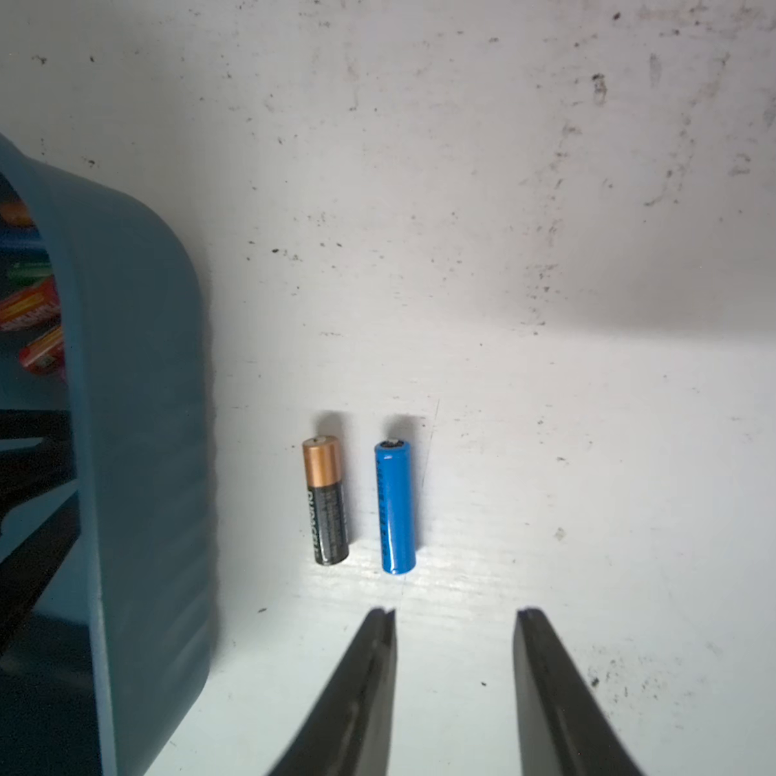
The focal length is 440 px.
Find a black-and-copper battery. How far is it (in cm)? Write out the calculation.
Position in the image: (321, 448)
Endpoints: (320, 435), (334, 563)
Span in pixels = sqrt((334 - 320)^2 + (563 - 435)^2) = 129 px
Physical span: about 4.9 cm
Depth = focal length * physical span / span in pixels = 440 * 4.9 / 129 = 16.7 cm
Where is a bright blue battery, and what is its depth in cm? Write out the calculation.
Position in the image: (394, 478)
Endpoints: (392, 439), (399, 574)
Span in pixels = sqrt((399 - 392)^2 + (574 - 439)^2) = 135 px
Physical span: about 5.0 cm
Depth = focal length * physical span / span in pixels = 440 * 5.0 / 135 = 16.3 cm
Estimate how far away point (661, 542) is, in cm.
16.6
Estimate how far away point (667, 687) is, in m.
0.176
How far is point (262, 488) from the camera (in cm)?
18.8
